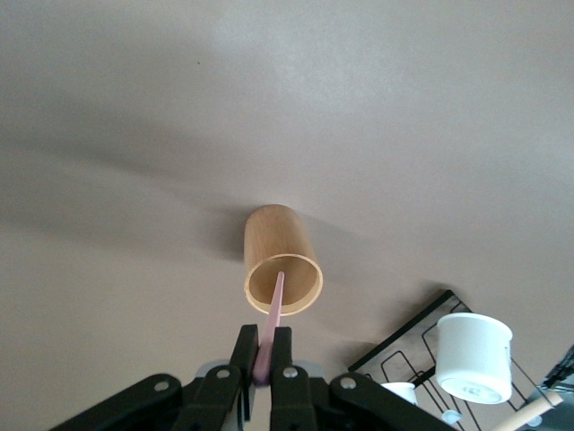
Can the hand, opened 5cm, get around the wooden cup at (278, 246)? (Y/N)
N.
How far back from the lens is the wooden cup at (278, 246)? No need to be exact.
36cm.
